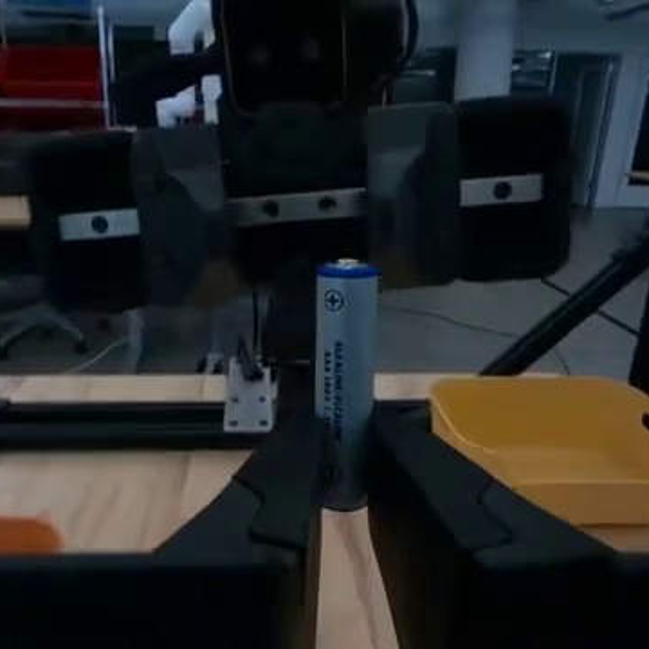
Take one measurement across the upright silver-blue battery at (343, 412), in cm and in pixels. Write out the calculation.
Real span ≈ 4.2 cm
Edge pixels: (342, 509), (347, 260)
Span in the image = √((347 - 342)² + (509 - 260)²) = 249 px
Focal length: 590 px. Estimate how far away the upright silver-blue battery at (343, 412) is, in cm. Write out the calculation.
Depth = focal length · real span / span in the image = 590 · 4.2 / 249 = 10.0 cm
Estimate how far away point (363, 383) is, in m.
0.10
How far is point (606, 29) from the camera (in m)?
4.66
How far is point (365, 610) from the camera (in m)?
0.40
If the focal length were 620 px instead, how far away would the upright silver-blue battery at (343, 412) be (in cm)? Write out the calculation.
Depth = focal length · real span / span in the image = 620 · 4.2 / 249 = 10.5 cm
